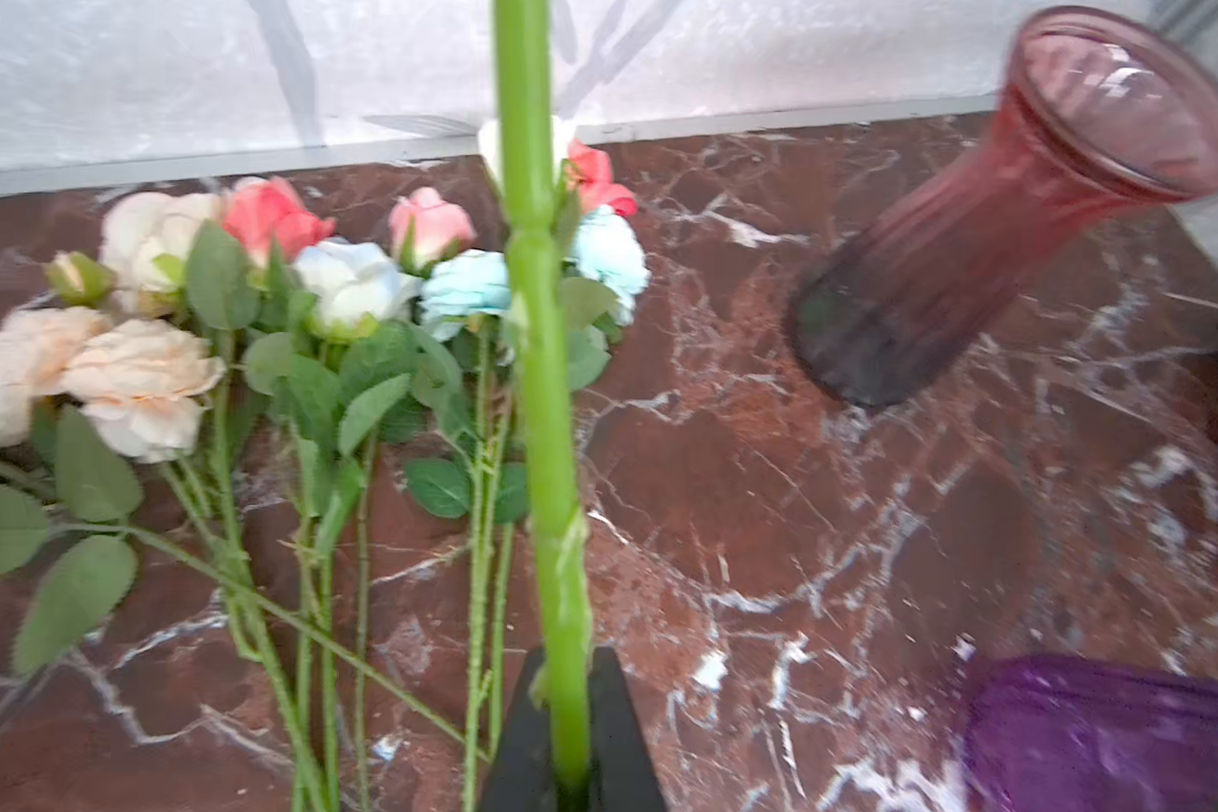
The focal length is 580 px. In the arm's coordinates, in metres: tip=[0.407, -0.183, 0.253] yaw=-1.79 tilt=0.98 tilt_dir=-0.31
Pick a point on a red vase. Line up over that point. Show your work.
Red vase: at (1116, 131)
Going straight down, the gripper lands at: (511, 696)
Error right in the picture: about 0.266 m
Error up in the picture: about 0.211 m
Picture right, in the arm's axes = (cos(yaw), sin(yaw)) = (cos(-1.79), sin(-1.79)) = (-0.217, -0.976)
Picture up, in the arm's axes = (-sin(yaw), cos(yaw)) = (0.976, -0.217)
Move = error right * picture right + error up * picture up = 0.266 * (-0.217, -0.976) + 0.211 * (0.976, -0.217) = (0.148, -0.305) m
New position = tip + move = (0.407, -0.183) + (0.148, -0.305) = (0.555, -0.488) m
Distance to move = sqrt(0.148^2 + (-0.305)^2) = 0.339 m
Lined up already (within 0.02 m)? 0.339 >= 0.02, so no
